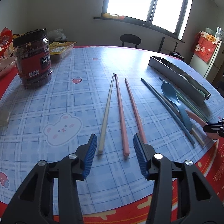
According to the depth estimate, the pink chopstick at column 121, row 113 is 19.3 cm from the camera.
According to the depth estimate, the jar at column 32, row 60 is 16.4 cm from the camera.
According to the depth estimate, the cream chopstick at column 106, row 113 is 19.0 cm from the camera.
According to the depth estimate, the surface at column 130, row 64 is 36.5 cm from the camera.
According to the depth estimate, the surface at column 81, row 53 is 38.8 cm from the camera.
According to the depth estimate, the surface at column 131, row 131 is 17.3 cm from the camera.
